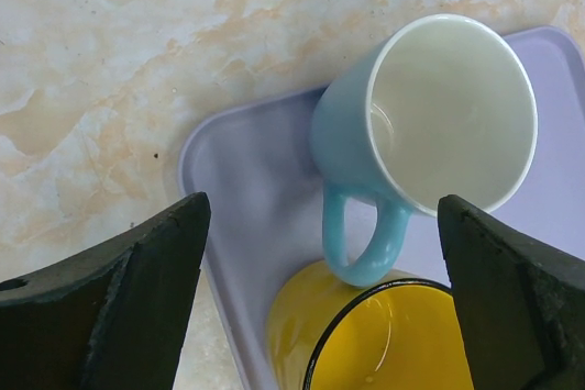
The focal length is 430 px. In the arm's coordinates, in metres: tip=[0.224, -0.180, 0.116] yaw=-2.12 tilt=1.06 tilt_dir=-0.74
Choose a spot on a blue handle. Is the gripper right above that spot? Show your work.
Blue handle: pixel (367, 270)
Going straight down, the gripper lands at: (269, 211)
Offset right in the picture ≈ 0.023 m
Offset up in the picture ≈ -0.024 m
Picture right, in the arm's axes = (cos(yaw), sin(yaw)) = (cos(-2.12), sin(-2.12)) = (-0.522, -0.853)
Picture up, in the arm's axes = (-sin(yaw), cos(yaw)) = (0.853, -0.522)
Move = offset right · picture right + offset up · picture up = 0.023 · (-0.522, -0.853) + (-0.024) · (0.853, -0.522) = (-0.032, -0.007) m
New position = tip + move = (0.224, -0.180) + (-0.032, -0.007) = (0.192, -0.187) m
Length of the move = √((-0.032)² + (-0.007)²) = 0.033 m
Lined up (within 0.02 m)? 0.033 ≥ 0.02, so no
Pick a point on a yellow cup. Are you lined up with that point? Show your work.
Yellow cup: pixel (377, 348)
Going straight down, the gripper lands at: (269, 211)
Offset right in the picture ≈ 0.063 m
Offset up in the picture ≈ -0.079 m
Picture right, in the arm's axes = (cos(yaw), sin(yaw)) = (cos(-2.12), sin(-2.12)) = (-0.522, -0.853)
Picture up, in the arm's axes = (-sin(yaw), cos(yaw)) = (0.853, -0.522)
Move = offset right · picture right + offset up · picture up = 0.063 · (-0.522, -0.853) + (-0.079) · (0.853, -0.522) = (-0.100, -0.013) m
New position = tip + move = (0.224, -0.180) + (-0.100, -0.013) = (0.124, -0.193) m
Length of the move = √((-0.100)² + (-0.013)²) = 0.101 m
Lined up (within 0.02 m)? 0.101 ≥ 0.02, so no
